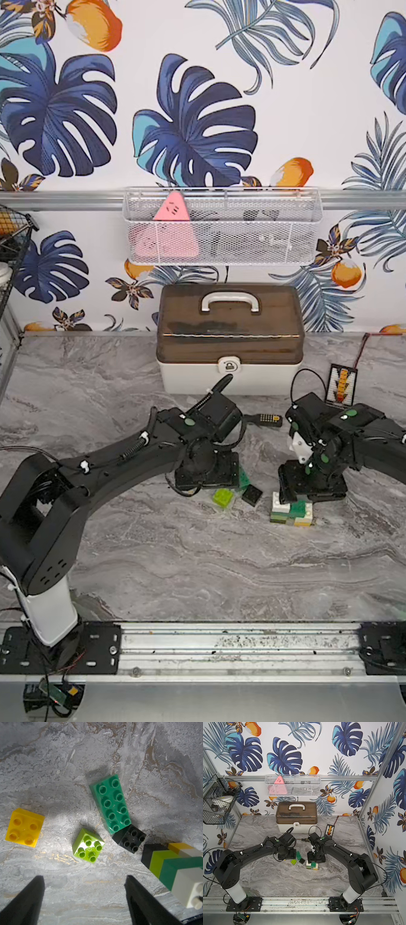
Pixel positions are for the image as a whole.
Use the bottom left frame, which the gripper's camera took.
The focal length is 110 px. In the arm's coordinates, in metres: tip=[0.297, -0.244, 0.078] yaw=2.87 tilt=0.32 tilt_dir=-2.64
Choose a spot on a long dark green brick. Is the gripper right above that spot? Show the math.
Long dark green brick: pixel (112, 803)
Where the gripper would land: (75, 851)
Offset right in the image: about 0.045 m
Offset up in the image: about 0.055 m
Image right, in the arm's axes = (cos(yaw), sin(yaw)) = (cos(2.87), sin(2.87)) = (-0.963, 0.268)
Image up, in the arm's axes = (-sin(yaw), cos(yaw)) = (-0.268, -0.963)
Move = offset right * image right + offset up * image up = 0.045 * (-0.963, 0.268) + 0.055 * (-0.268, -0.963) = (-0.058, -0.041) m
Goal = tip + move = (0.297, -0.244) + (-0.058, -0.041) = (0.239, -0.285) m
Distance to move = sqrt((-0.058)^2 + (-0.041)^2) = 0.071 m
Lined up (within 0.02 m)? 0.071 >= 0.02, so no
